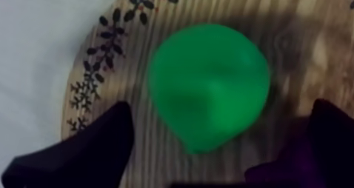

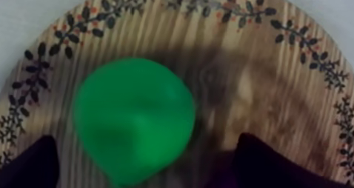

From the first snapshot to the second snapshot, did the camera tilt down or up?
Up.
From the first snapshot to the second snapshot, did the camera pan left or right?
Right.
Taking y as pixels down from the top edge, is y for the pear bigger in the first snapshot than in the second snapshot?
No.
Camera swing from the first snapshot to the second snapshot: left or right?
Right.
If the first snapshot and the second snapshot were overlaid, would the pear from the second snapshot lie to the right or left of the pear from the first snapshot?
Left.
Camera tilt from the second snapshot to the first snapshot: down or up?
Down.
